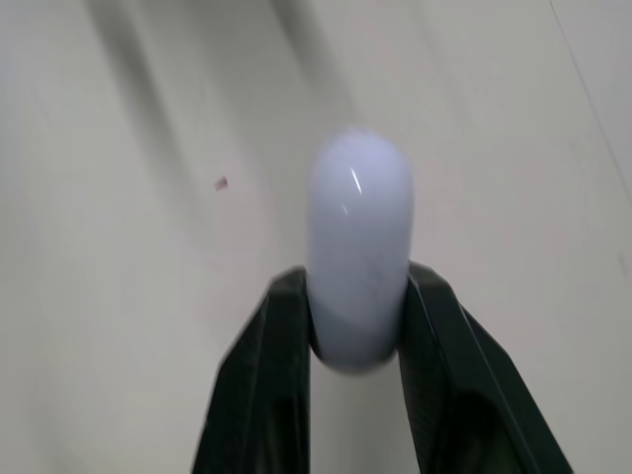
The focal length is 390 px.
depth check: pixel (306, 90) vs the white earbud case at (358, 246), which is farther pixel (306, 90)
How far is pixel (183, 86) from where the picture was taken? 186 millimetres
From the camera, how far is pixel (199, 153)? 183 millimetres
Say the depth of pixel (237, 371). 64 millimetres
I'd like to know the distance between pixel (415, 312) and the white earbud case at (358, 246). 17 millimetres
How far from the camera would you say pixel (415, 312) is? 73 millimetres
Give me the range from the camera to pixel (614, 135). 222 millimetres
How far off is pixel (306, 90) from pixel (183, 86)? 60 millimetres
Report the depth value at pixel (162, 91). 184 millimetres
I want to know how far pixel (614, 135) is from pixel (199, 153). 233 millimetres
